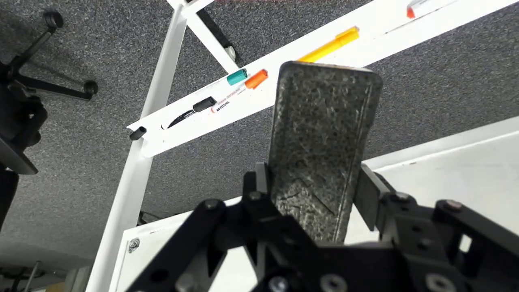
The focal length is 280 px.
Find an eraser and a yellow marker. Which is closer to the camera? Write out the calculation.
Eraser: at (320, 133), depth ≈ 15.2 cm
Yellow marker: at (331, 45), depth ≈ 44.8 cm
Comparison: 15.2 < 44.8
Closer to the camera: eraser
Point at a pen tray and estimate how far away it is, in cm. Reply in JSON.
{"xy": [183, 132], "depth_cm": 59.9}
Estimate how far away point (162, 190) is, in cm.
249.2
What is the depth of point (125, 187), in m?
0.60
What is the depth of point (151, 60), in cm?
139.1
